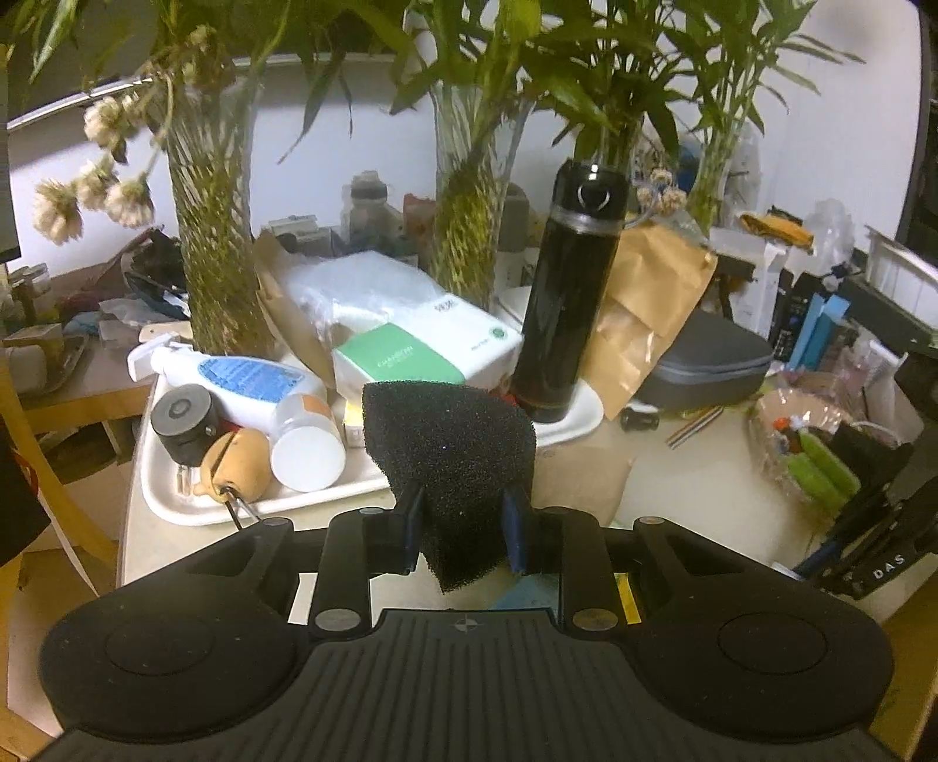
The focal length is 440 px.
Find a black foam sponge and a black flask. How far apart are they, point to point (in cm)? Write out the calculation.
Black foam sponge: pixel (449, 452), depth ~ 14.7 cm
Black flask: pixel (572, 305), depth ~ 35.1 cm
Gap in the image plane ~ 13.2 cm
Depth gap = 35.1 - 14.7 = 20.4 cm
Straight-line distance = sqrt(gap in the image plane**2 + depth gap**2) = sqrt(13.2**2 + 20.4**2) = 24.3 cm
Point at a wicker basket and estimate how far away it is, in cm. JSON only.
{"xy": [815, 446], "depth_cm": 35.7}
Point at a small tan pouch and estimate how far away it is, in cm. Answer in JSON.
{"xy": [235, 466], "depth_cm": 26.2}
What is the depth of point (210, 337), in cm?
37.4
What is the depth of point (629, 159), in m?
0.48
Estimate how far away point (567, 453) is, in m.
0.35
